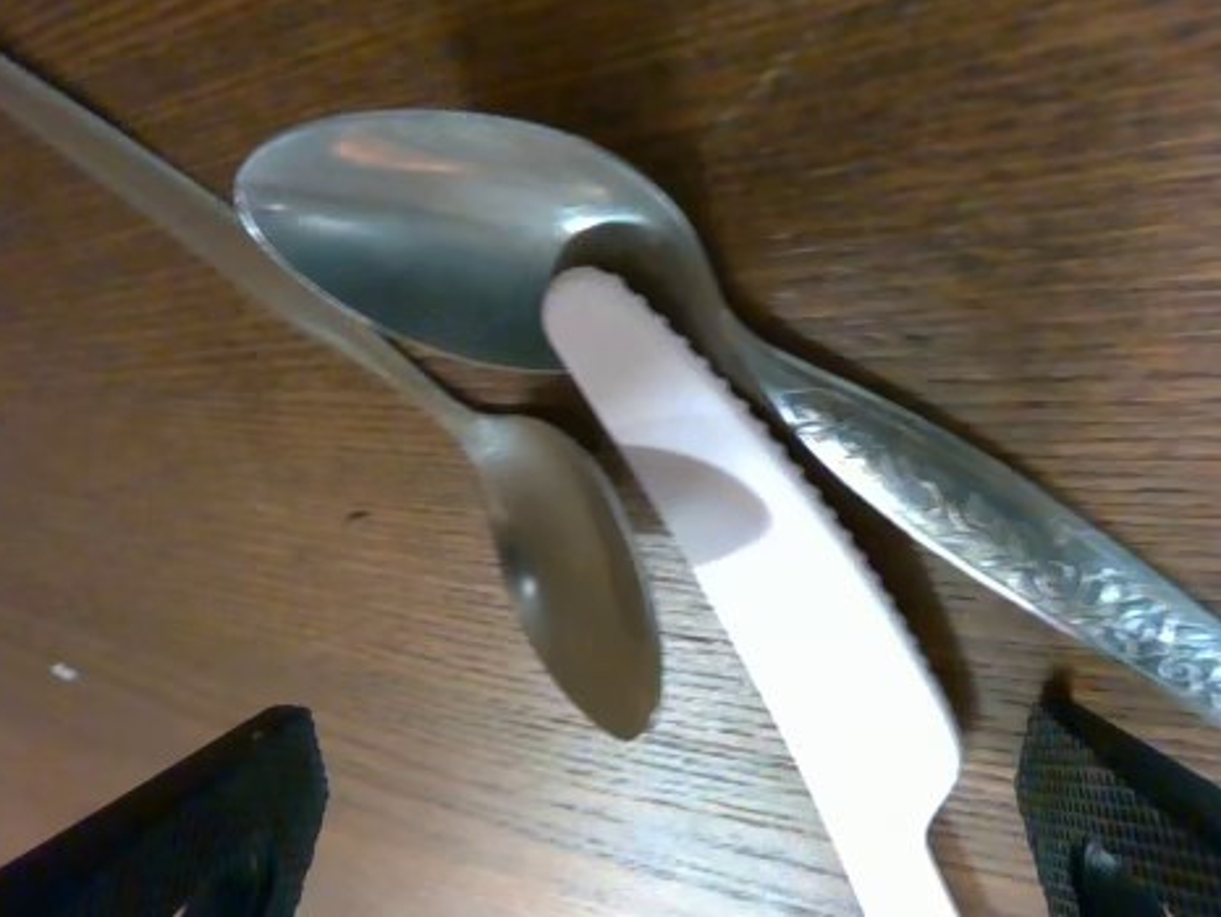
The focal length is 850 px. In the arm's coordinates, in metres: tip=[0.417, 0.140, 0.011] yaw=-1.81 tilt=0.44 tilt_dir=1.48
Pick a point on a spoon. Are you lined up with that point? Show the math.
Spoon: pixel (556, 514)
Where the gripper would land: (731, 645)
Error right in the image ≈ -0.019 m
Error up in the image ≈ 0.020 m
Image right, in the arm's axes = (cos(yaw), sin(yaw)) = (cos(-1.81), sin(-1.81)) = (-0.237, -0.972)
Image up, in the arm's axes = (-sin(yaw), cos(yaw)) = (0.972, -0.237)
Move = error right × image right + error up × image up = -0.019 × (-0.237, -0.972) + 0.020 × (0.972, -0.237) = (0.024, 0.014) m
New position = tip + move = (0.417, 0.140) + (0.024, 0.014) = (0.441, 0.154) m
Distance to move = √(0.024² + 0.014²) = 0.028 m
Lined up (within 0.02 m)? 0.028 ≥ 0.02, so no
